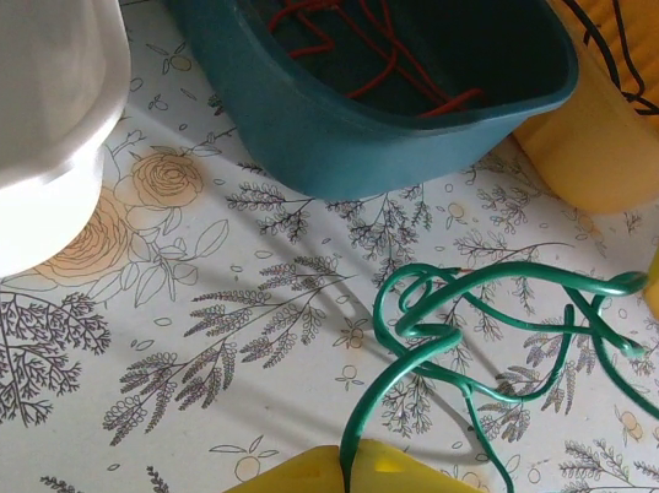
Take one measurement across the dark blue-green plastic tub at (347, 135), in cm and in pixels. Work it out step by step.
Actual size ≈ 14.3 cm
Edge pixels: (221, 100), (565, 100)
Size in pixels = 565 - 221 = 344 px
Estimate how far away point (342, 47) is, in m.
0.256
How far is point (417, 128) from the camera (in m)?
0.156
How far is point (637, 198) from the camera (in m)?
0.256
